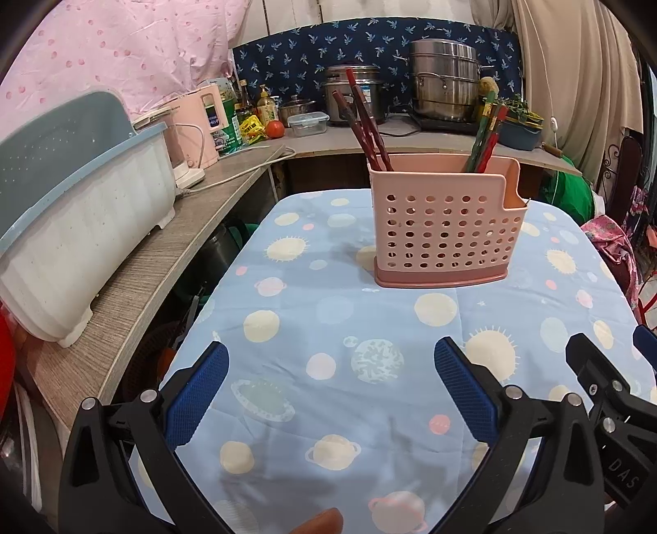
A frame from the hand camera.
distance from camera to the point at (290, 427) (centimetres) = 19.3
distant one of the pink perforated utensil holder at (445, 225), the blue planet-print cloth at (329, 311) = blue planet-print cloth
the wooden counter at (155, 254) z-depth (centimetres) = 32.2
depth order the point at (329, 365) vs the pink kettle at (196, 123) - farther = pink kettle at (196, 123)
the point at (525, 299) camera distance (centimetres) = 24.7
less depth (the point at (341, 197) vs the point at (387, 357)) = point at (387, 357)
the point at (148, 257) depth value (centimetres) = 32.0
